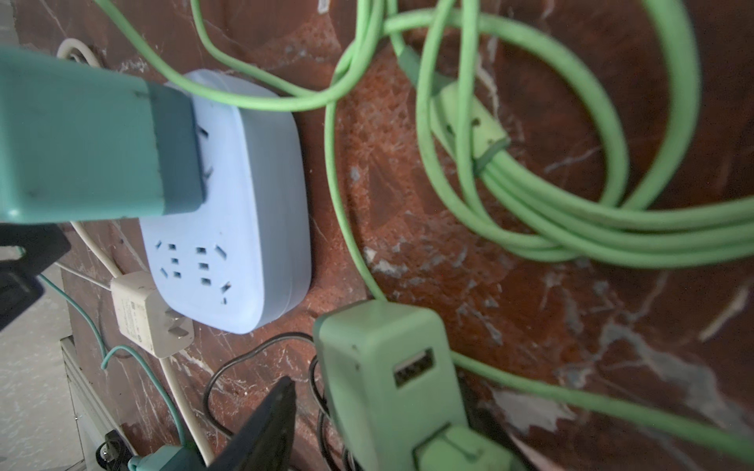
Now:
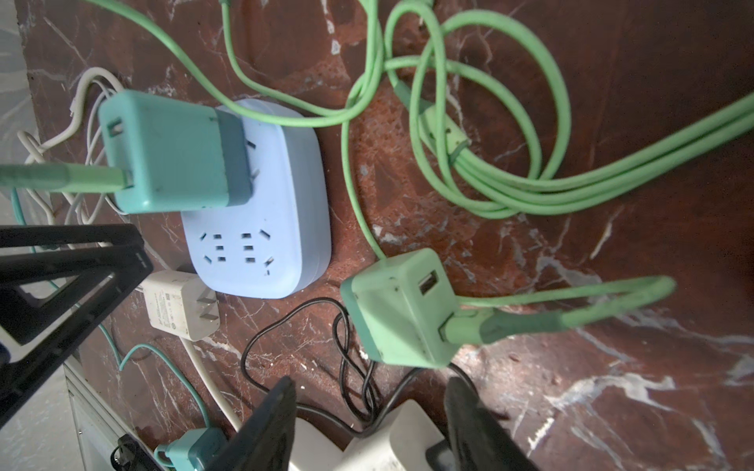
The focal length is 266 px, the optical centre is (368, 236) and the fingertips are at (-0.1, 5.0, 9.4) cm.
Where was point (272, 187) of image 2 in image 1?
[228, 192]
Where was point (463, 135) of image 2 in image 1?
[499, 130]
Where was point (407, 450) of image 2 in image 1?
out of view
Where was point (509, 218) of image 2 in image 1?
[562, 262]
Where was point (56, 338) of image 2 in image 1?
out of view
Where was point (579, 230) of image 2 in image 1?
[682, 293]
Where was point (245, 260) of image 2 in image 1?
[200, 281]
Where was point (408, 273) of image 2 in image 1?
[380, 349]
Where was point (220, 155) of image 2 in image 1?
[153, 146]
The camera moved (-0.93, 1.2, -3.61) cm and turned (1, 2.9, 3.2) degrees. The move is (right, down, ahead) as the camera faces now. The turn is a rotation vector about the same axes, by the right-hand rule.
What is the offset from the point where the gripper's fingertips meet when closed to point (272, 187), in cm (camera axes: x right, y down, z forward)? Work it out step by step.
In image 1: (228, 192)
Lens distortion: small
Without the rotation = (228, 192) rotated by (-1, -2.9, -3.2) degrees = (209, 204)
Disparity in x = 209 - 272 = -63 px
Pixels from centre = 209 - 368 = -159 px
Depth = (focal length * move right - pixels from centre * move ahead) / disparity = (266 * (-0.93) - (-159) * (-3.61)) / (-63) = (-247.38 - 573.99) / (-63) = -821.37 / (-63) = 13.0 cm
Right of the camera = (x - centre x) * depth / focal length = (272 - 368) * 13.0 / 266 = -4.7 cm
Down from the camera = (y - centre y) * depth / focal length = (187 - 236) * 13.0 / 266 = -2.4 cm
Offset = (right, down, depth) - fingertips = (-4.7, -2.4, 13.0) - (-0.1, 5.0, 9.4) = (-4.6, -7.4, 3.6) cm
Would the fingertips close on that exact spot? no
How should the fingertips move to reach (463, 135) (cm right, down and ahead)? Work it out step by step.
In image 1: (499, 130)
Lens distortion: small
Without the rotation = (499, 130) rotated by (-1, -2.9, -3.2) degrees = (476, 131)
Disparity in x = 476 - 463 = 13 px
Pixels from centre = 476 - 368 = 108 px
Depth = (focal length * move right - pixels from centre * move ahead) / disparity = (266 * (-0.93) - 108 * (-3.61)) / 13 = (-247.38 - (-389.88)) / 13 = 142.5 / 13 = 11.0 cm
Right of the camera ~ 3.9 cm
Down from the camera ~ -3.9 cm
Offset = (right, down, depth) - fingertips = (3.9, -3.9, 11.0) - (-0.1, 5.0, 9.4) = (4.0, -8.9, 1.6) cm
Would the fingertips close on that exact spot? no
